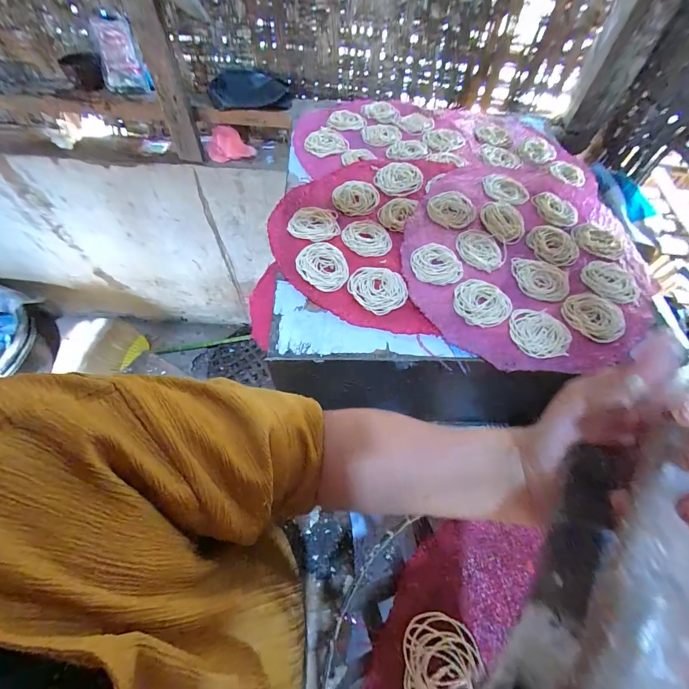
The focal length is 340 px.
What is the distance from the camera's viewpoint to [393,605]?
0.30 m

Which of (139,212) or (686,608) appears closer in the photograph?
(686,608)

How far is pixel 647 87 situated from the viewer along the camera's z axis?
0.72 meters

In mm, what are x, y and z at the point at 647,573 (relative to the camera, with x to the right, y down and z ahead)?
(101, 76, 113)

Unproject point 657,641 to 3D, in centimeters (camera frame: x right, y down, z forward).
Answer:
(9.7, 9.2, 10.5)

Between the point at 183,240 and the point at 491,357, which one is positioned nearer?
the point at 491,357

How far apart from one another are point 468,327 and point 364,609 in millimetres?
316

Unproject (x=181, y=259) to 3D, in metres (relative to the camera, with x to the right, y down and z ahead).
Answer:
(-0.578, -0.303, 1.206)

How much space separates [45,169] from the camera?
3.053 feet

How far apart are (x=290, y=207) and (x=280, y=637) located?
50.1 centimetres

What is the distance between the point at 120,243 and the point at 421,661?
1333 millimetres

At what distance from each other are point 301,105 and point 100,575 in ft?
2.94

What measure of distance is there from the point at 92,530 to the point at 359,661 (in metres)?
0.26

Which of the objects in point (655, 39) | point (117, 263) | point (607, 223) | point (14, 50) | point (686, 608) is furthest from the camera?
point (117, 263)

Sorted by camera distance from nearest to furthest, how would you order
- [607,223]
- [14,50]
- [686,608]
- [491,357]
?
1. [686,608]
2. [491,357]
3. [607,223]
4. [14,50]

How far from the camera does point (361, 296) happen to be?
17.45 inches

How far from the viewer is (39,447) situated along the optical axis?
0.15 metres

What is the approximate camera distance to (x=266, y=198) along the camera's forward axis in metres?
1.01

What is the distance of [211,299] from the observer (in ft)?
4.67

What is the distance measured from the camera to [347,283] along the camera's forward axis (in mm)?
451

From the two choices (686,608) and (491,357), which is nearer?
(686,608)

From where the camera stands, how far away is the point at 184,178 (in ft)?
3.11

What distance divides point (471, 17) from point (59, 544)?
1.08m
